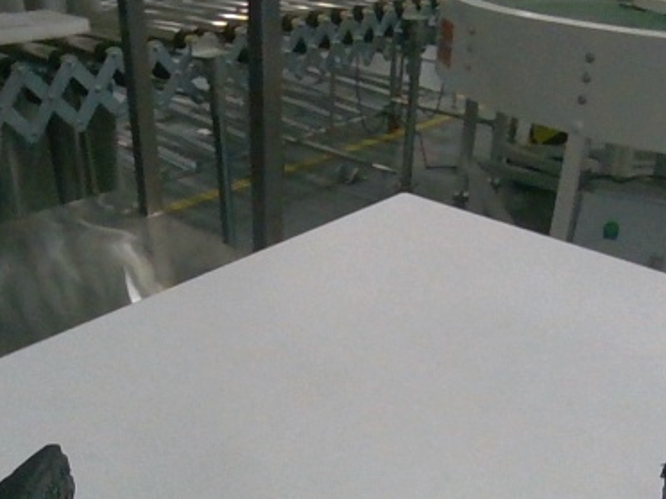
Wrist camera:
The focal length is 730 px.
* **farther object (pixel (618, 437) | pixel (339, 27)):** Pixel (339, 27)
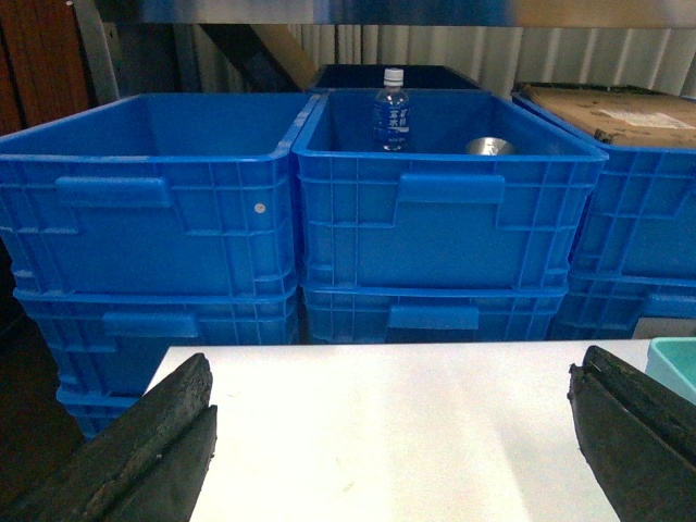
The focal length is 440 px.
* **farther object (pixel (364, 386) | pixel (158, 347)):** Pixel (158, 347)
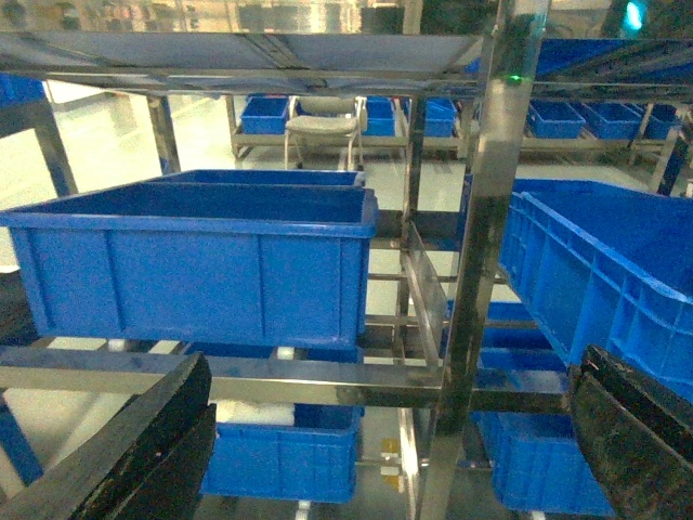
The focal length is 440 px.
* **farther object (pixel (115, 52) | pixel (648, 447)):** Pixel (115, 52)
